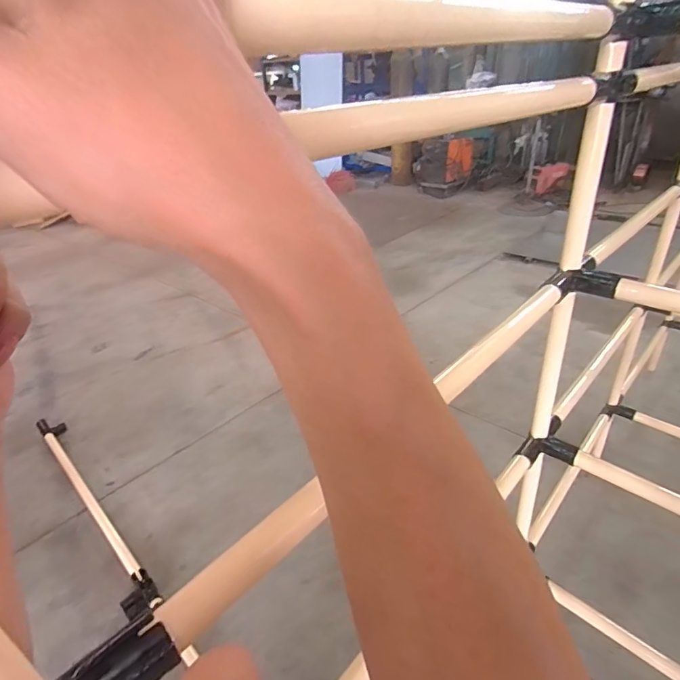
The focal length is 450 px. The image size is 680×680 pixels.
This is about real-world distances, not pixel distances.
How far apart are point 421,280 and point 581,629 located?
1805 millimetres

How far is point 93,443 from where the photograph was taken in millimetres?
1638

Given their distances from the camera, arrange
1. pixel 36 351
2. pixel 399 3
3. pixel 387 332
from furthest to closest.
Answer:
pixel 36 351 > pixel 399 3 > pixel 387 332

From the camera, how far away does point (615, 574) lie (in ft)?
4.072

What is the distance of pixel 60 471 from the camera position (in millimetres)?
1498

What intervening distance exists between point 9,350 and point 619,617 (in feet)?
4.960

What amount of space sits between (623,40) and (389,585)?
0.598 meters

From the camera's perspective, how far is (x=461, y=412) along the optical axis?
1749 mm

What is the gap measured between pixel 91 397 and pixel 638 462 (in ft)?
6.535

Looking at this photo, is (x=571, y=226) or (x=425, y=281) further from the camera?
(x=425, y=281)

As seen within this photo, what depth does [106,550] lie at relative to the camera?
1.278 metres

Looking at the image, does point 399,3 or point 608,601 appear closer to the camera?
point 399,3

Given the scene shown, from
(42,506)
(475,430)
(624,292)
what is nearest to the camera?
(624,292)

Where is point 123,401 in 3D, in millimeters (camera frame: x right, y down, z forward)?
(-871, 247, 1831)

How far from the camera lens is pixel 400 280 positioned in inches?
98.20

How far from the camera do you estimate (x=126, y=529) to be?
1342 mm

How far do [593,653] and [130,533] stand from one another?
1237mm

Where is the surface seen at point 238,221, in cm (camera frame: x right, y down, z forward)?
(-2.4, -2.8, 10.6)

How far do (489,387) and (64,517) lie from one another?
150.1 centimetres

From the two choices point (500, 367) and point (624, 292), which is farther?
point (500, 367)

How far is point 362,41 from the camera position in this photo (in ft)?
0.757

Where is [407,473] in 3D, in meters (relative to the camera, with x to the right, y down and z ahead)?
(0.018, 0.035, 0.119)

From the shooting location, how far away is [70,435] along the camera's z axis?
1676 millimetres
